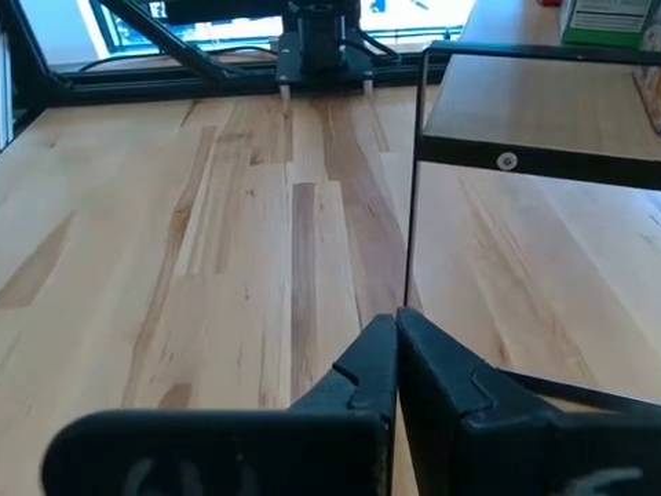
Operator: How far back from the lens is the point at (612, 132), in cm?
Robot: 16.6 cm.
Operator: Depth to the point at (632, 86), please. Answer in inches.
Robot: 7.7 in.
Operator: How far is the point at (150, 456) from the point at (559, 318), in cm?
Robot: 29.6 cm.
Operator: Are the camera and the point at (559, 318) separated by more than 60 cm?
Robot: No.
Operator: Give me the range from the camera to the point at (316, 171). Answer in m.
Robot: 0.438 m.
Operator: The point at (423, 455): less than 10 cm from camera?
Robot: Yes.
